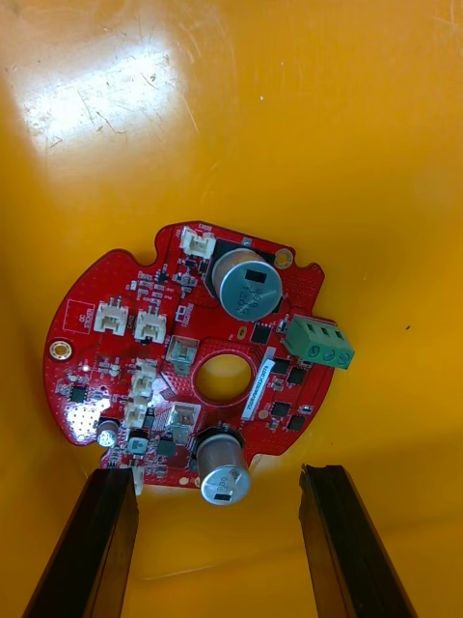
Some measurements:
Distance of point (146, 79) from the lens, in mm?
about 101 mm
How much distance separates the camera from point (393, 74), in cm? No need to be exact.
about 10 cm
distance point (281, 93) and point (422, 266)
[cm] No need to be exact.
about 7 cm
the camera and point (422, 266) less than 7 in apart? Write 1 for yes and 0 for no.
1
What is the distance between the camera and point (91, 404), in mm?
about 116 mm
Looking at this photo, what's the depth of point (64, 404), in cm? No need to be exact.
about 11 cm
